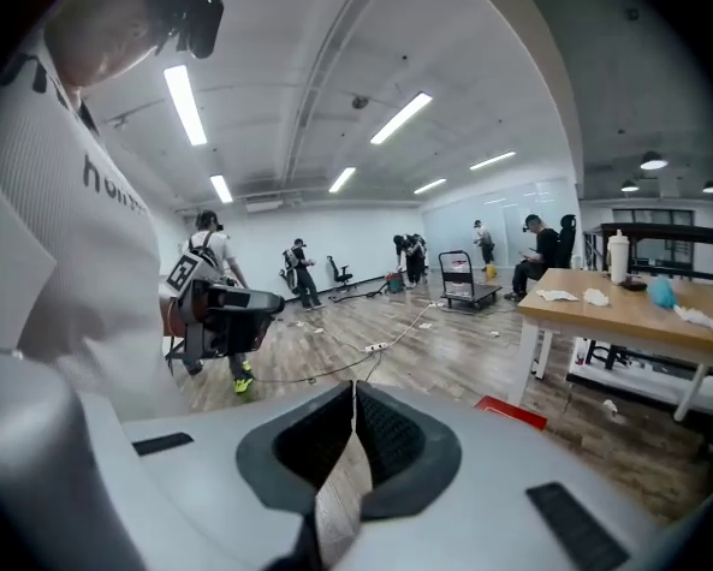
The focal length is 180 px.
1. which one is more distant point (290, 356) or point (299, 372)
point (290, 356)
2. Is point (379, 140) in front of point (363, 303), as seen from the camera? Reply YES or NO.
YES
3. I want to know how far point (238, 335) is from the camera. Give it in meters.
0.23 m
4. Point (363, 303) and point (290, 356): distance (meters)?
1.99 m
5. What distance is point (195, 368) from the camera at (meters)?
1.73 m
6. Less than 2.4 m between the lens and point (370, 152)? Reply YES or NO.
NO
